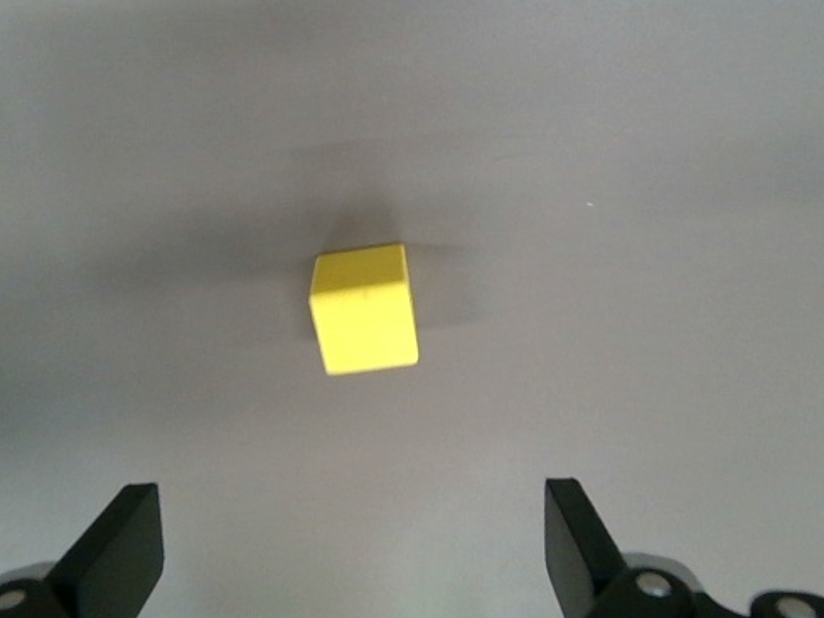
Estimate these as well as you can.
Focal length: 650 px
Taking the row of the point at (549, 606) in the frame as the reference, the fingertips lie above it.
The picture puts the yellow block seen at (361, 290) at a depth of 32.4 centimetres.
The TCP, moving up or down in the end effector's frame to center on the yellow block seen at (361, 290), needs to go 2.4 centimetres up.
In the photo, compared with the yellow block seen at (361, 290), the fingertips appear lower.
